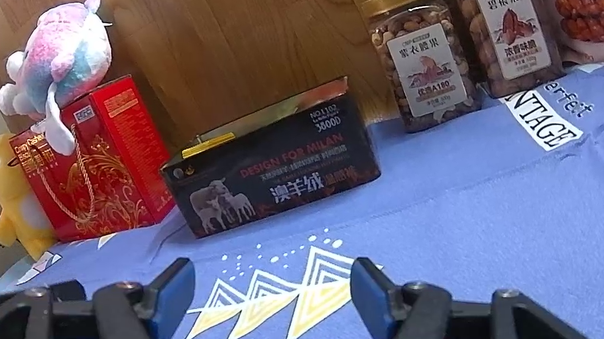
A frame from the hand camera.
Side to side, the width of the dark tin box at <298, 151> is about 20 centimeters.
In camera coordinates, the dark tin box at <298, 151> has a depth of 37 centimeters.
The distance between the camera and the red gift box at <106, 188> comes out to 53 centimeters.
